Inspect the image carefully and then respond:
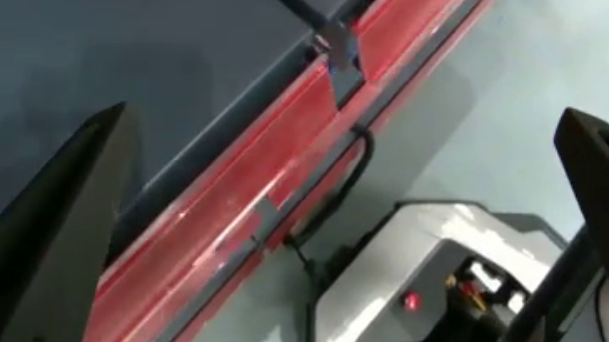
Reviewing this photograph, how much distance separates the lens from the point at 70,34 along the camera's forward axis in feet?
0.682

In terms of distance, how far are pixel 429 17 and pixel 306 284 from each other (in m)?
0.891

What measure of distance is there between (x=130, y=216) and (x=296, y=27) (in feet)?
0.321

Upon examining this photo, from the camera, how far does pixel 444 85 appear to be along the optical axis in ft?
4.143

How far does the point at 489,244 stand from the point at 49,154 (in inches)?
36.86

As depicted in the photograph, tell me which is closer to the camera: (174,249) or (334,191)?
(174,249)

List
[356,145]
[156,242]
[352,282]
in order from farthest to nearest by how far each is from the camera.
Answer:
[356,145] > [352,282] > [156,242]

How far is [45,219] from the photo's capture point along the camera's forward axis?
0.305 feet

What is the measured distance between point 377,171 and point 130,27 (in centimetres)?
99.9

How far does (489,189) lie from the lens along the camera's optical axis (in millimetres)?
1245

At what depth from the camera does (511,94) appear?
4.272ft

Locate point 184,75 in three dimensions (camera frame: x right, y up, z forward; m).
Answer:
(-0.046, 0.036, 0.210)

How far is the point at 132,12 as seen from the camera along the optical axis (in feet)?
0.701

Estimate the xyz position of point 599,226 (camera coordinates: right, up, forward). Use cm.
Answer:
(5.9, -1.1, 11.0)

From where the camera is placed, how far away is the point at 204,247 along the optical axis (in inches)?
8.96

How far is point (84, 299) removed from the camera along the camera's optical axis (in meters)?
0.097

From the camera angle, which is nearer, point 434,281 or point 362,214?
point 434,281

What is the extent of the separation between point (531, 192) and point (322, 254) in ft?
1.701

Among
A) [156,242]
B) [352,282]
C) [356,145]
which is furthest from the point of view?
[356,145]

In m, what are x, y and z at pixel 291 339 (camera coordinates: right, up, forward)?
(-0.026, -0.328, 1.081)

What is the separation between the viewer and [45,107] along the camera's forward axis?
200 mm

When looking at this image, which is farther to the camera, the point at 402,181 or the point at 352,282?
the point at 402,181

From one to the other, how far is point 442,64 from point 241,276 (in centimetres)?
67.6
